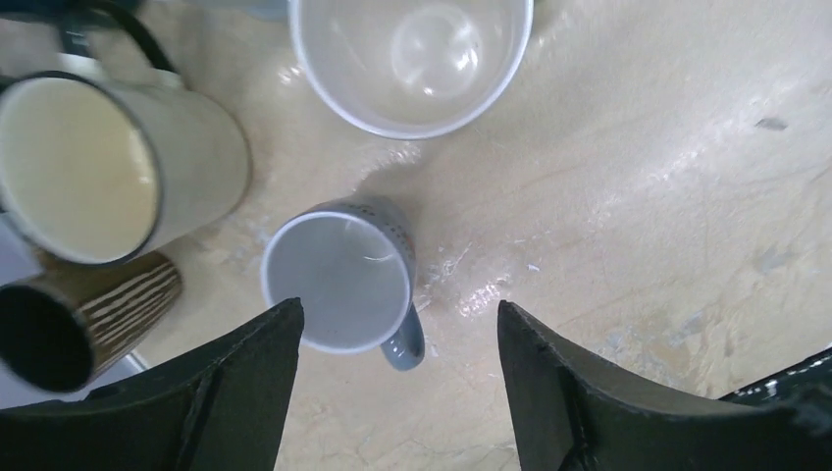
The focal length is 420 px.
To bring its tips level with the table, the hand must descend 12 cm.
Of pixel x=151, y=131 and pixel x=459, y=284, pixel x=151, y=131 is higher.
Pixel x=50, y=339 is 7 cm above the table.
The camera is 25 cm above the table.
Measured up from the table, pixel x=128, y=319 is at 6 cm.
